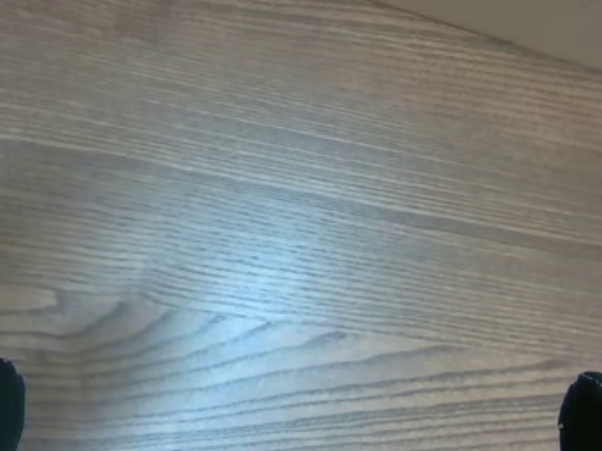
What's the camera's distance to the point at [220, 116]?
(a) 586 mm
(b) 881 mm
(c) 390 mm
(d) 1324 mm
c
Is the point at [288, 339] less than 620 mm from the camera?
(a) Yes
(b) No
a
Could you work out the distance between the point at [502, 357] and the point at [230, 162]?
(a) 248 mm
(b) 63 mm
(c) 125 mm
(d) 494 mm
a
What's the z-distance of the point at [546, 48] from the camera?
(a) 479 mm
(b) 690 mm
a
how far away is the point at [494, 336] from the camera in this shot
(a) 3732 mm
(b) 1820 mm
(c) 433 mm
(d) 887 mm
c
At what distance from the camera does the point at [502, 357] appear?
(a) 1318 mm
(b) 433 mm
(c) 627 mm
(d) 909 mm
b
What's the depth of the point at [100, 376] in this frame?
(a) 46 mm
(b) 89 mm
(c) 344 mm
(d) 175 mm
c
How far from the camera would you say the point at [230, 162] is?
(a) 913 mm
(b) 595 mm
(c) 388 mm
c
